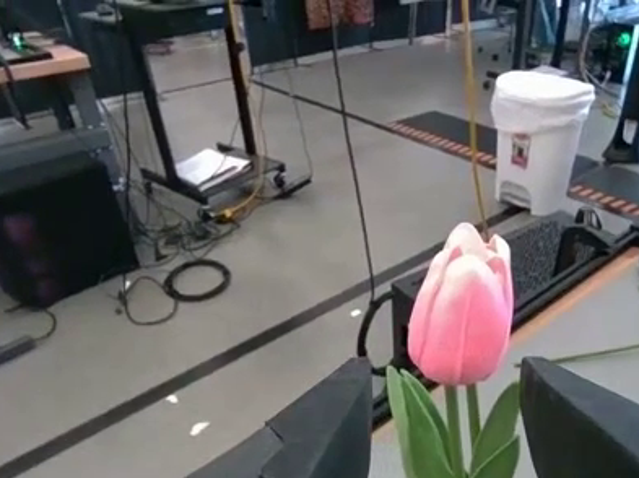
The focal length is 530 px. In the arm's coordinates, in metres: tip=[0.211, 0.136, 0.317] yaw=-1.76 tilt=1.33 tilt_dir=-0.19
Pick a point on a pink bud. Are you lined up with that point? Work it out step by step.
Pink bud: at (460, 317)
Going straight down, the gripper lands: below the image
Offset right in the image ≈ 0.009 m
Offset up in the image ≈ 0.052 m
Image right, in the arm's axes = (cos(yaw), sin(yaw)) = (cos(-1.76), sin(-1.76)) = (-0.188, -0.982)
Image up, in the arm's axes = (-sin(yaw), cos(yaw)) = (0.982, -0.188)
Move = offset right × image right + offset up × image up = 0.009 × (-0.188, -0.982) + 0.052 × (0.982, -0.188) = (0.049, -0.019) m
New position = tip + move = (0.211, 0.136) + (0.049, -0.019) = (0.260, 0.117) m
Length of the move = √(0.049² + (-0.019)²) = 0.053 m
Lined up (within 0.02 m)? 0.053 ≥ 0.02, so no
